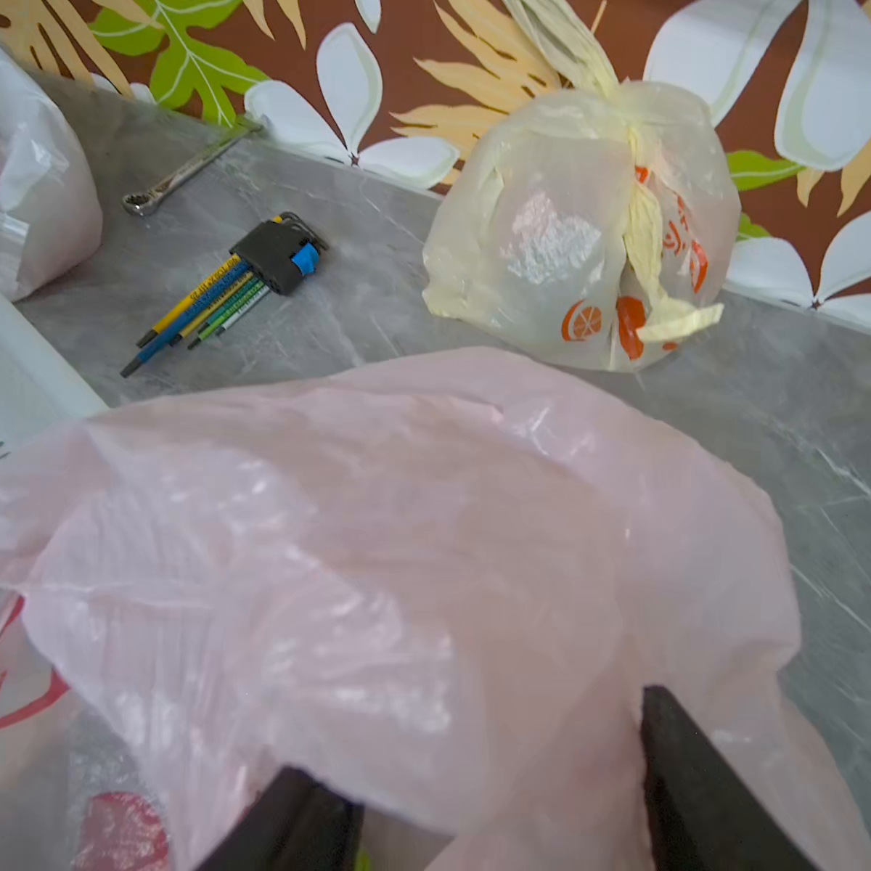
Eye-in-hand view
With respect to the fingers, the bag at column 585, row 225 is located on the right.
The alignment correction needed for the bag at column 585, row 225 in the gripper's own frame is 5.0 centimeters right and 6.1 centimeters up.
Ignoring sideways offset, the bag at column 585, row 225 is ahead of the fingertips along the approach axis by 26.5 centimeters.
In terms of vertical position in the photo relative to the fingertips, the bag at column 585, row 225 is further up.
